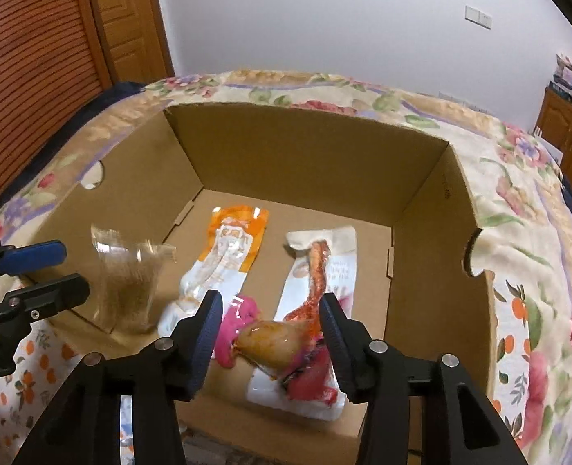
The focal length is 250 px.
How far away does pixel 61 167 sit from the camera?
366 millimetres

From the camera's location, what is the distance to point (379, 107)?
564mm

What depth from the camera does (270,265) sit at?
0.825 feet

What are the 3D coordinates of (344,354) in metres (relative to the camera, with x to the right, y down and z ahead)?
(0.020, 0.041, 0.076)

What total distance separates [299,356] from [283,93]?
65.5cm

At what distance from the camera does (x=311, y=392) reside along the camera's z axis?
0.149 metres

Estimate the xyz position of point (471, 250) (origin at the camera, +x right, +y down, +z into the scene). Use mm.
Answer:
(117, 11, 126)

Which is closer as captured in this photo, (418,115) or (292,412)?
(292,412)

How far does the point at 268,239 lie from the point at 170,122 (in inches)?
7.12

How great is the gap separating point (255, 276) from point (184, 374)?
17.8 centimetres

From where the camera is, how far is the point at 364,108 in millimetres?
560

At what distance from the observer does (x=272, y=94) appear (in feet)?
2.038

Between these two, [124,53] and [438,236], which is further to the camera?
[124,53]

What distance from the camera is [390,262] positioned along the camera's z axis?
0.806 feet

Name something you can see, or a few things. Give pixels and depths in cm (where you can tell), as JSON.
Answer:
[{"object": "open cardboard box", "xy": [310, 153], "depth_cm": 24.2}, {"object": "floral bedspread", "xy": [522, 190]}, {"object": "white chicken-foot packet", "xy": [326, 272], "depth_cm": 22.4}, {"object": "brown snack", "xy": [273, 344], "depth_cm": 16.7}, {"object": "slatted wooden door", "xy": [32, 64]}, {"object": "orange packet", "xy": [232, 243], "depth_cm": 25.1}]

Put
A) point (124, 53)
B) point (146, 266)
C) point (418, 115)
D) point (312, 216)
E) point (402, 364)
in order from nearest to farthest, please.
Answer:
point (402, 364) → point (146, 266) → point (312, 216) → point (418, 115) → point (124, 53)

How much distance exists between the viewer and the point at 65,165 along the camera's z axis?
37.2 cm

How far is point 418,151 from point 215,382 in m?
0.268
